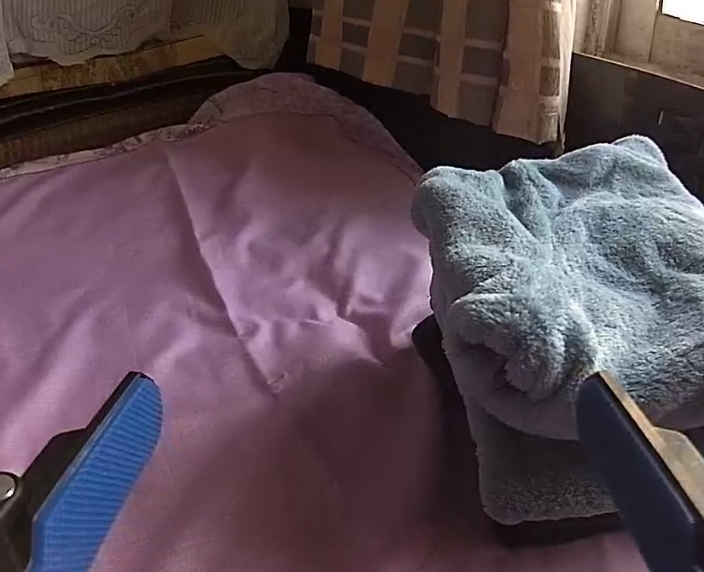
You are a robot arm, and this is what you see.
| camera-nearest of point (262, 33) and point (637, 482) | Point (637, 482) |
| est. distance point (637, 482) to point (586, 408) | 2.4cm |
| point (205, 230) depth value | 43.1cm |
| straight-line distance point (383, 545) to point (262, 33) | 72.5cm |
| 3D dist point (205, 230) to point (575, 58) | 45.2cm |
| point (383, 545) range from camera | 22.6cm |
| point (54, 233) camera range | 40.4cm |
| point (586, 408) range from camera | 10.2cm |
